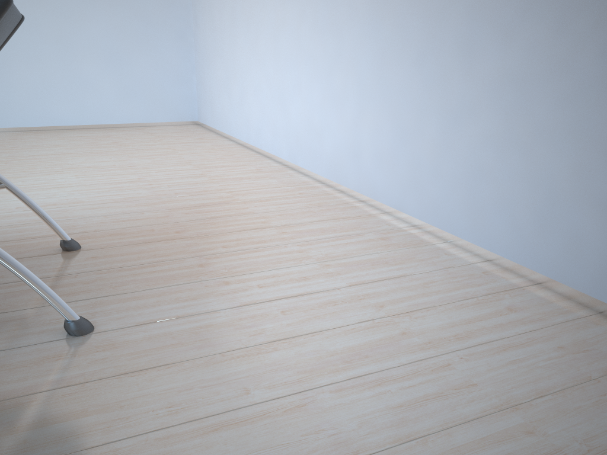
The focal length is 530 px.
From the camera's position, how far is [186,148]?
467 centimetres

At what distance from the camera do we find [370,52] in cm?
274

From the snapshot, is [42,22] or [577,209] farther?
[42,22]

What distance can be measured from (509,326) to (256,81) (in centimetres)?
329

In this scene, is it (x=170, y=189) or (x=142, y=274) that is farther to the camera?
(x=170, y=189)

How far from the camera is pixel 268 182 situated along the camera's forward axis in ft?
11.2

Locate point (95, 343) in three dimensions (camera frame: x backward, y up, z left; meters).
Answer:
(-1.48, -0.33, 0.59)

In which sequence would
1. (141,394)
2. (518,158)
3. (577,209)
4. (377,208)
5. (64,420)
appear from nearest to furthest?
(64,420), (141,394), (577,209), (518,158), (377,208)

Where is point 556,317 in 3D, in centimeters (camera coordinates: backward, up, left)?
(-167, -29, -80)

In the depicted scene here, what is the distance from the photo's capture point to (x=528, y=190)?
191 centimetres

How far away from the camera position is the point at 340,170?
3199 millimetres

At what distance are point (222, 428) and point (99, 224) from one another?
1.66 meters

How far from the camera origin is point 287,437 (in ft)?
3.69

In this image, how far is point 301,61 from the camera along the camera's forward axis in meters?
3.52

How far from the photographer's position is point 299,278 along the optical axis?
1.94 m

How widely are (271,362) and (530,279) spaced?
1.09m

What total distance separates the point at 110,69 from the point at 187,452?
553 cm

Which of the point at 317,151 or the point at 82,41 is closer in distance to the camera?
the point at 317,151

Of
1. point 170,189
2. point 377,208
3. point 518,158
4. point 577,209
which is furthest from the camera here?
point 170,189

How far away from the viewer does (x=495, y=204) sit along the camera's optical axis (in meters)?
2.07

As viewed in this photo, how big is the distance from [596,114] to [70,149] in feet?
13.7

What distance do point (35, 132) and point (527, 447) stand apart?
5.70 metres

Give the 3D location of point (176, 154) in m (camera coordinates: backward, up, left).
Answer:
(-4.38, 0.61, 1.06)
